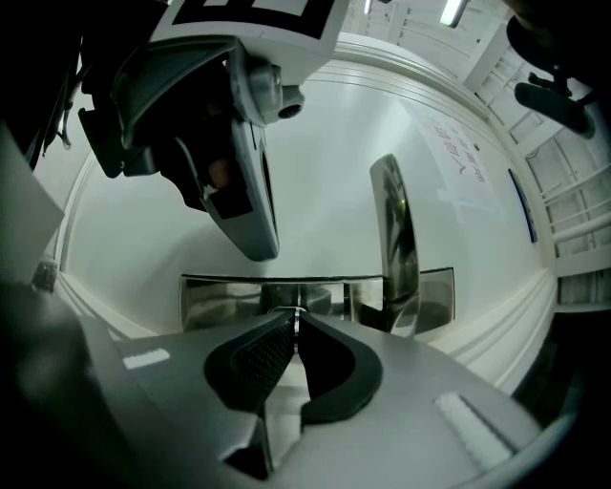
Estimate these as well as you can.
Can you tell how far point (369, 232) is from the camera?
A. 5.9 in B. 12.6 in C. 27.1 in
A
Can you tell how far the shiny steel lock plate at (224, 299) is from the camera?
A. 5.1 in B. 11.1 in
A
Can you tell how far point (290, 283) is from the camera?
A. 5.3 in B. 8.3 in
A
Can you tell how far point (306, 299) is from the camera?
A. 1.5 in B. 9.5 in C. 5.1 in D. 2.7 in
C
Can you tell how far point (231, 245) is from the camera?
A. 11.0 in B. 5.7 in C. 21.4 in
B
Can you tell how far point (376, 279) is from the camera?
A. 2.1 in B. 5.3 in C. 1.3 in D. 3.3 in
B
